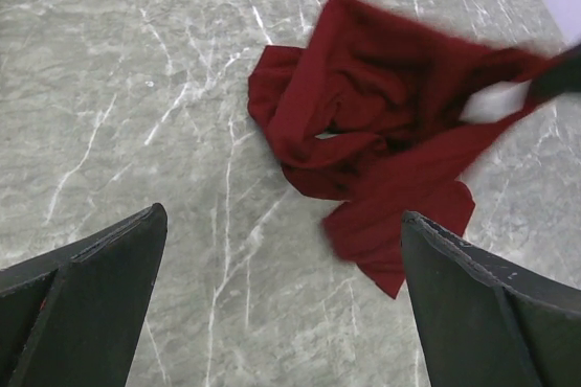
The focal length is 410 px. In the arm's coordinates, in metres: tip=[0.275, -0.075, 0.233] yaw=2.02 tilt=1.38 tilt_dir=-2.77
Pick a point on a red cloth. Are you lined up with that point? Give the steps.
Red cloth: at (379, 81)
Spot straight below the gripper: (186, 307)
Offset right in the image ≈ 0.151 m
Offset up in the image ≈ 0.224 m
Image right, in the arm's axes = (cos(yaw), sin(yaw)) = (cos(2.02), sin(2.02)) = (-0.434, 0.901)
Image up, in the arm's axes = (-sin(yaw), cos(yaw)) = (-0.901, -0.434)
Move = offset right × image right + offset up × image up = 0.151 × (-0.434, 0.901) + 0.224 × (-0.901, -0.434) = (-0.267, 0.039) m
New position = tip + move = (0.275, -0.075) + (-0.267, 0.039) = (0.008, -0.036) m
Length of the move = √((-0.267)² + 0.039²) = 0.270 m
Lined up (within 0.02 m)? 0.270 ≥ 0.02, so no
